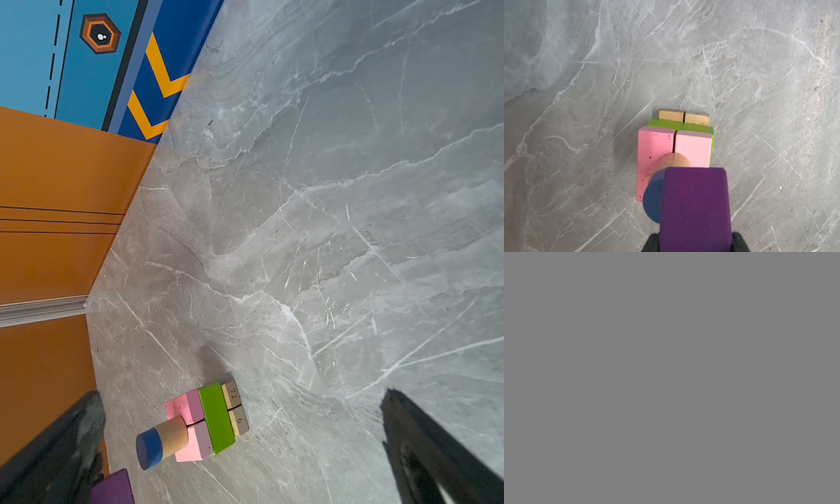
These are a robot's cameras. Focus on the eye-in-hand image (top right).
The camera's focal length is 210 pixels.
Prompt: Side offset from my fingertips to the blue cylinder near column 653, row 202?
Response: Left 2.5cm.

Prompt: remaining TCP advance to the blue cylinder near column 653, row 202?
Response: Approximately 3.7cm.

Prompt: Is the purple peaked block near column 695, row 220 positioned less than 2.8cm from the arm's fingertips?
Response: Yes.

